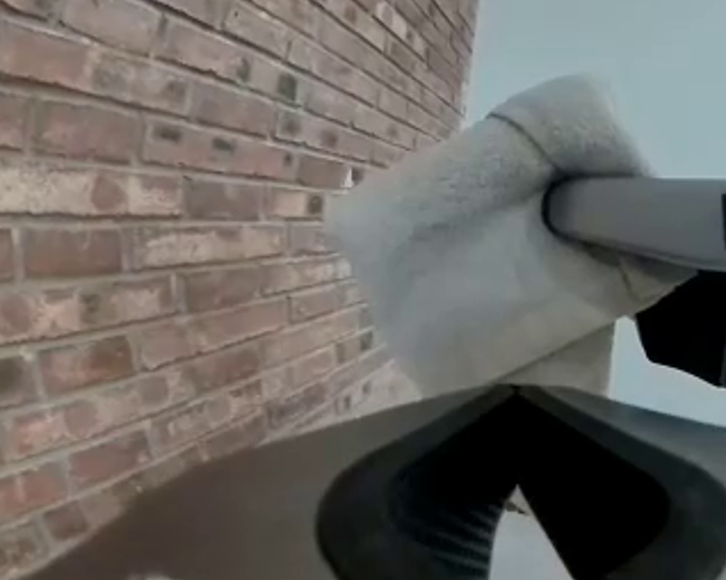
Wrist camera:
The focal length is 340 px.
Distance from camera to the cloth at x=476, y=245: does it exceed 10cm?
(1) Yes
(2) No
(1) Yes
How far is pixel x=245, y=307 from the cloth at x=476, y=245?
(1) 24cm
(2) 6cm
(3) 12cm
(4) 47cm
(4) 47cm
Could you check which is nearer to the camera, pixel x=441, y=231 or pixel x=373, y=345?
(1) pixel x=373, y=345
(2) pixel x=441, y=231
(2) pixel x=441, y=231
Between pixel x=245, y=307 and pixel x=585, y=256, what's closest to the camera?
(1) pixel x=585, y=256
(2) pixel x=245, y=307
(1) pixel x=585, y=256
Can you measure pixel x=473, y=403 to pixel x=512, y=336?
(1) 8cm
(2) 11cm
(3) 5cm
(3) 5cm
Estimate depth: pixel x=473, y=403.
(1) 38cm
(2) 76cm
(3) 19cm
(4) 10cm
(4) 10cm
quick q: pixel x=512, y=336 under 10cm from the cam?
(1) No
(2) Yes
(1) No
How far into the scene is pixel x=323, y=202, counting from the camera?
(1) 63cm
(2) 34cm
(1) 63cm
